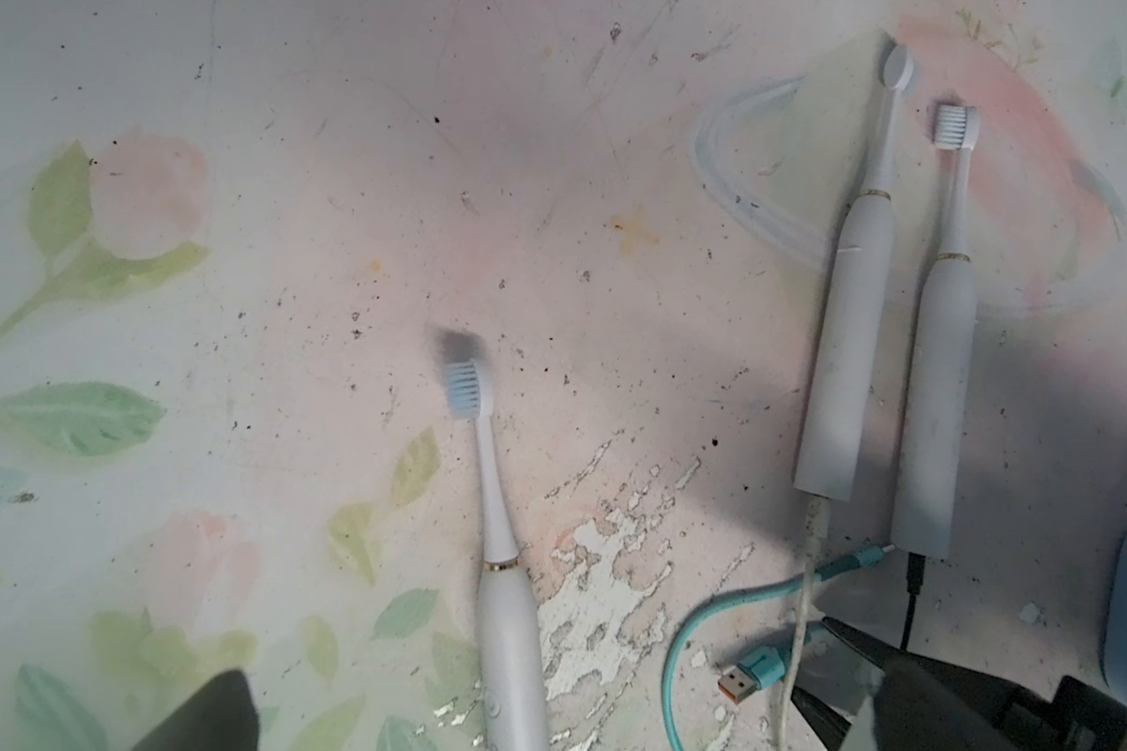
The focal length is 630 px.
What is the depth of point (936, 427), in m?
0.297
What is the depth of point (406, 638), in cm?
25.0
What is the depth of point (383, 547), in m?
0.250
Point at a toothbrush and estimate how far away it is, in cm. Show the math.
Pixel: (869, 228)
Opposite edges: (820, 495), (903, 46)
Apparent span = √((903 − 820)² + (495 − 46)²) = 457 px
Physical span ≈ 21.7 cm
Depth = focal length × physical span / apparent span = 630 × 21.7 / 457 = 29.9 cm
